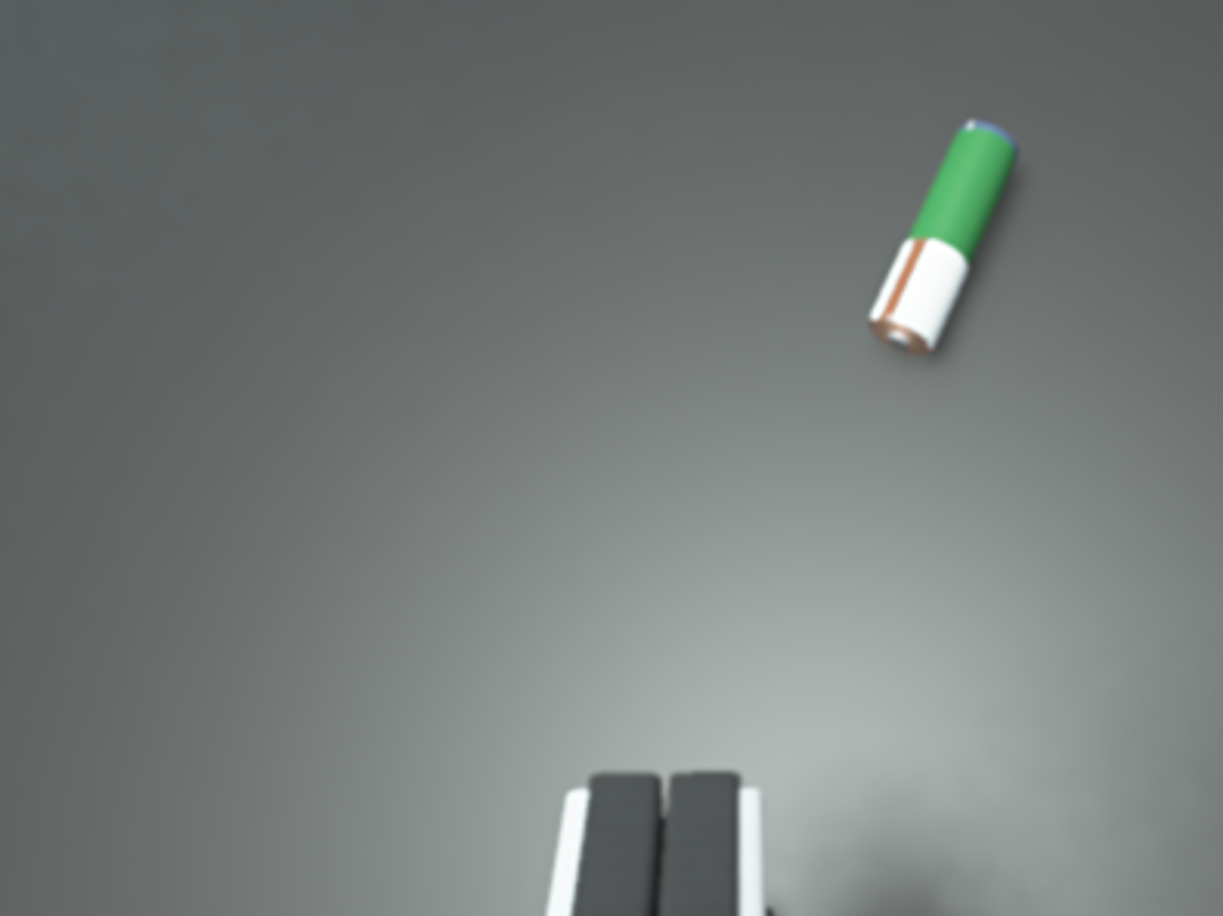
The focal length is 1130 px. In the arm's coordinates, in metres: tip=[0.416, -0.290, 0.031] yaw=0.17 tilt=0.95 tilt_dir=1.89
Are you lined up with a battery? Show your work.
Battery: pixel (945, 239)
Going straight down, the gripper lands at: (797, 857)
Error right in the picture ~ 0.038 m
Error up in the picture ~ 0.121 m
Picture right, in the arm's axes = (cos(yaw), sin(yaw)) = (cos(0.17), sin(0.17)) = (0.986, 0.169)
Picture up, in the arm's axes = (-sin(yaw), cos(yaw)) = (-0.169, 0.986)
Move = error right * picture right + error up * picture up = 0.038 * (0.986, 0.169) + 0.121 * (-0.169, 0.986) = (0.017, 0.126) m
Goal = tip + move = (0.416, -0.290) + (0.017, 0.126) = (0.433, -0.164) m
Length of the move = sqrt(0.017**2 + 0.126**2) = 0.127 m
Lined up (within 0.02 m)? 0.127 >= 0.02, so no
